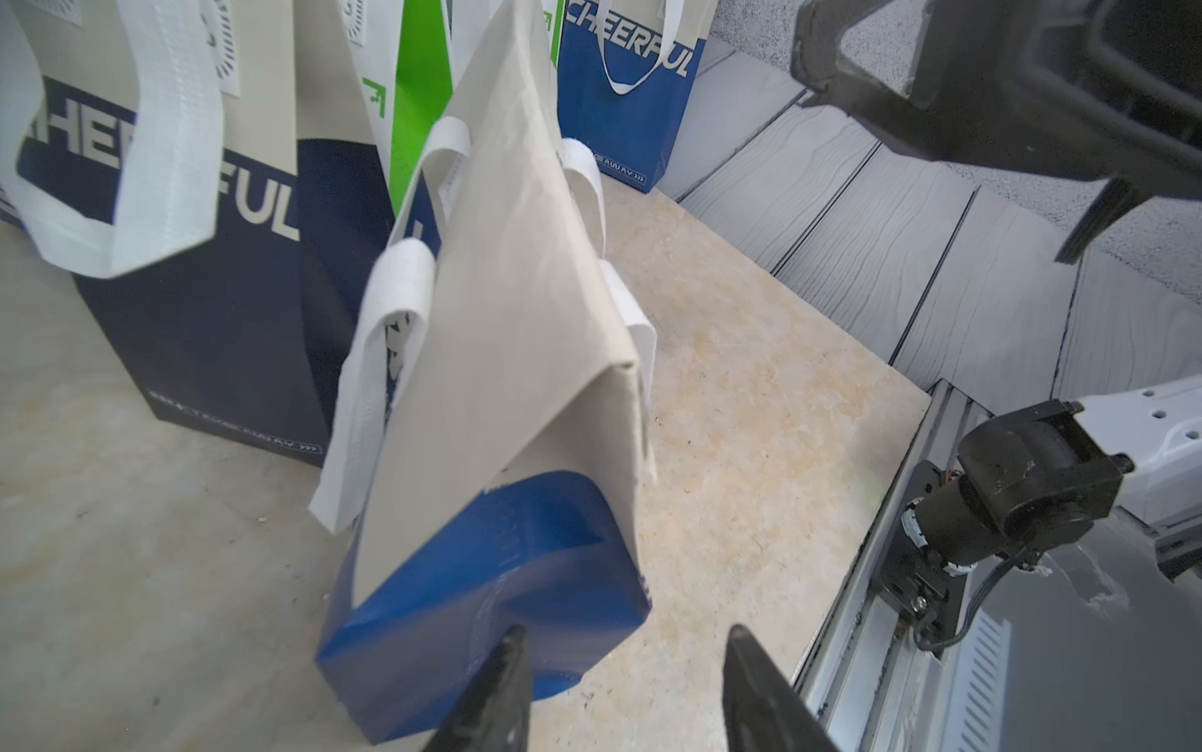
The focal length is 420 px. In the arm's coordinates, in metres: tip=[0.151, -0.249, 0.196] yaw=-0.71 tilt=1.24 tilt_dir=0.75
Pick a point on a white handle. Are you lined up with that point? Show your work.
White handle: at (164, 212)
Where the gripper would land, going straight down: (510, 741)
Error right in the picture: about -0.155 m
Error up in the picture: about 0.110 m
Picture right, in the arm's axes = (cos(yaw), sin(yaw)) = (cos(-0.71), sin(-0.71)) = (0.758, -0.652)
Picture up, in the arm's axes = (-sin(yaw), cos(yaw)) = (0.652, 0.758)
Move = error right * picture right + error up * picture up = -0.155 * (0.758, -0.652) + 0.110 * (0.652, 0.758) = (-0.046, 0.184) m
New position = tip + move = (0.151, -0.249) + (-0.046, 0.184) = (0.105, -0.065) m
Distance to move = sqrt((-0.046)^2 + 0.184^2) = 0.190 m
Lined up (within 0.02 m)? 0.190 >= 0.02, so no
